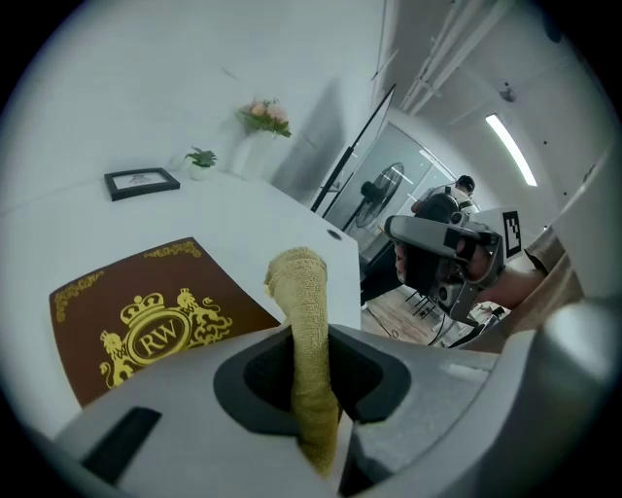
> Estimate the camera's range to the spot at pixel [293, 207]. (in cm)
Estimated at 55.3 centimeters.
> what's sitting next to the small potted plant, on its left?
a black picture frame
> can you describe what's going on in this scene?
a gripper is holding a yellowish cloth over a white table, with a brown mat printed with a gold crest lying nearby. a framed picture, a small potted plant and a vase of flowers sit toward the back of the table. off to the right there's another gripper device with a hand on it, plus a person in a cap and a big fan in the background.
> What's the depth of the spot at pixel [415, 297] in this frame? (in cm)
The camera is 277.8 centimeters from the spot at pixel [415, 297].
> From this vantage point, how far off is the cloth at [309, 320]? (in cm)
The camera is 8.8 centimeters from the cloth at [309, 320].
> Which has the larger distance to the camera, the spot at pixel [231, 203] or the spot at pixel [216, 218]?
The spot at pixel [231, 203] is further away.
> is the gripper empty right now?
no, it's holding something
